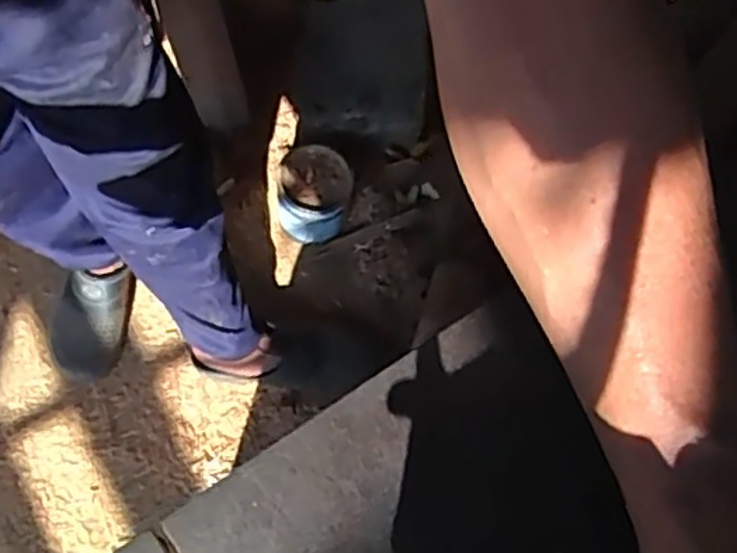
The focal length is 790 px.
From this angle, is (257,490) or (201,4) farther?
(201,4)

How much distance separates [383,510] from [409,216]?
1018mm

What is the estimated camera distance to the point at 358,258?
1255 millimetres

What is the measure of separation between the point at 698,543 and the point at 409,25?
1184 millimetres

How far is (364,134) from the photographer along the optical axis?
1.256 meters

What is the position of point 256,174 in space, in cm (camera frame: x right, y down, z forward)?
(-18.6, -16.7, 131.1)

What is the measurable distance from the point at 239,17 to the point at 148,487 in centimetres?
81.4

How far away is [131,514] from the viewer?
1097 millimetres

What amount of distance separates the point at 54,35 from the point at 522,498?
0.532 metres

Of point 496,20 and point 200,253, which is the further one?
point 200,253

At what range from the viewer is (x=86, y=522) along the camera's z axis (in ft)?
3.582

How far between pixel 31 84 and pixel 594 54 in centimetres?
56.1

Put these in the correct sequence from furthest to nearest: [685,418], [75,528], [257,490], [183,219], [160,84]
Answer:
[75,528], [183,219], [160,84], [257,490], [685,418]

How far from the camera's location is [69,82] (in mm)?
681

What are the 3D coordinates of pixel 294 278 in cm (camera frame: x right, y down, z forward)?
(-12.0, 0.4, 126.4)

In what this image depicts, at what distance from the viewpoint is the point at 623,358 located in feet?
0.873

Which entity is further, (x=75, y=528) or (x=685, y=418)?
(x=75, y=528)

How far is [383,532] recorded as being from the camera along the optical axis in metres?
0.297

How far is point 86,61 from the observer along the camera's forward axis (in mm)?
662

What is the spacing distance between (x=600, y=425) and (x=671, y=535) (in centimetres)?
4.4

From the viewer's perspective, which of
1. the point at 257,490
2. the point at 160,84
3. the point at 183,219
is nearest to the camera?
the point at 257,490

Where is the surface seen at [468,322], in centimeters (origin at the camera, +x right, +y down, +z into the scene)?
(4.2, 2.0, 33.6)

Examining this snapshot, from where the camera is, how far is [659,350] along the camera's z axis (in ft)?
0.858
